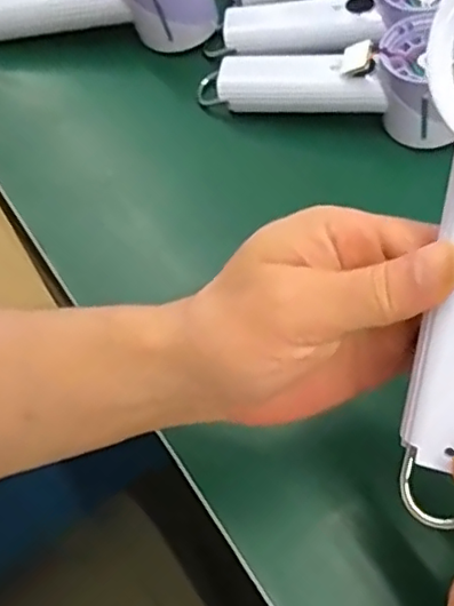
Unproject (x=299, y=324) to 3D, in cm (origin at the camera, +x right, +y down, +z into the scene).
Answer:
(2.6, 0.8, 22.8)

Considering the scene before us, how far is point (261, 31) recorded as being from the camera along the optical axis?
497mm

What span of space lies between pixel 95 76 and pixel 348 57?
0.194m

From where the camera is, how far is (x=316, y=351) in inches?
9.35

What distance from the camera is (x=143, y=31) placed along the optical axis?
0.524 m

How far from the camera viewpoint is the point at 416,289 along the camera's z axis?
0.217 metres

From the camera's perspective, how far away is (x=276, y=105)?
0.473 m

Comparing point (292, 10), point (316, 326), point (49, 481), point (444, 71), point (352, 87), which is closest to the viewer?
point (444, 71)

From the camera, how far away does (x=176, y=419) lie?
0.296 m

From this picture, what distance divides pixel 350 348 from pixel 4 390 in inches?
5.92

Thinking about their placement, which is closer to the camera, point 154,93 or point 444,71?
point 444,71

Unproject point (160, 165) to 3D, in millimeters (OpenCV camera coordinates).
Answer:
(-44, -95, 479)

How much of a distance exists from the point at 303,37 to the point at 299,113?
57 millimetres

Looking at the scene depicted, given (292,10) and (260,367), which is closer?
(260,367)

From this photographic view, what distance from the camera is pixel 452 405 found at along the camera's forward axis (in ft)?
0.740

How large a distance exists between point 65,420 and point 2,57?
35.9cm

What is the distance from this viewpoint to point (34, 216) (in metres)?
0.465

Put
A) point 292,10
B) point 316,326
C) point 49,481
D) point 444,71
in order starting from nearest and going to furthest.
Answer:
1. point 444,71
2. point 316,326
3. point 292,10
4. point 49,481

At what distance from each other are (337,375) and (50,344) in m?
0.122

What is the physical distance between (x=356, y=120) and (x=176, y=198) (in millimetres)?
141

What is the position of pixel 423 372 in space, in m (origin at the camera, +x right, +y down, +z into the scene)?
(0.072, 0.025, 0.230)

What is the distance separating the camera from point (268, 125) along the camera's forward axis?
490mm

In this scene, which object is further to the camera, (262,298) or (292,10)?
(292,10)
